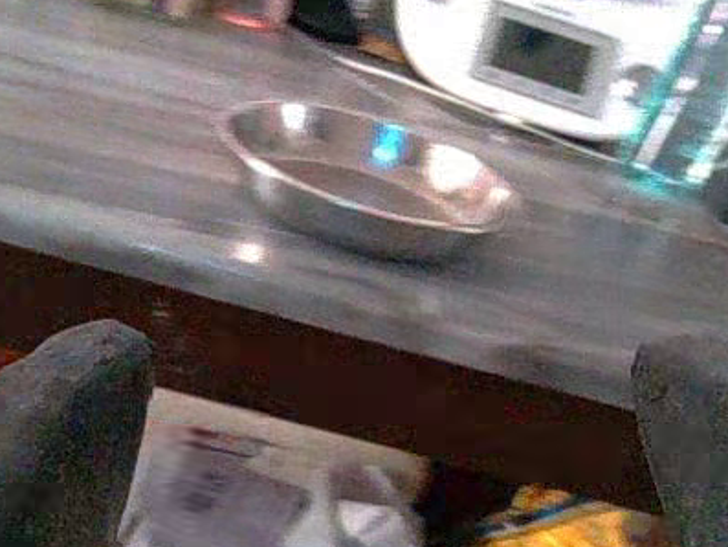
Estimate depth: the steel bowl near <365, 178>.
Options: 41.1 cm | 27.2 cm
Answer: 41.1 cm
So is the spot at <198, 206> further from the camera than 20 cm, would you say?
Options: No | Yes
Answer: Yes
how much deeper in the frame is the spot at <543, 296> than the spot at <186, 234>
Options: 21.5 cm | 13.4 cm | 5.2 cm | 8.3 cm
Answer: 5.2 cm
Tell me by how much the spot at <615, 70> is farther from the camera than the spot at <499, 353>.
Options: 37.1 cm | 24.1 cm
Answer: 37.1 cm
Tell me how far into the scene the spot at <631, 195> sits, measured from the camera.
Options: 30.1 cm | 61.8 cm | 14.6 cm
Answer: 61.8 cm
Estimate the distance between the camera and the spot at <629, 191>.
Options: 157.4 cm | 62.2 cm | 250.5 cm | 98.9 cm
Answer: 62.2 cm
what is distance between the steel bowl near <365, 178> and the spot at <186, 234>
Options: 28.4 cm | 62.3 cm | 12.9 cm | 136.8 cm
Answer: 12.9 cm
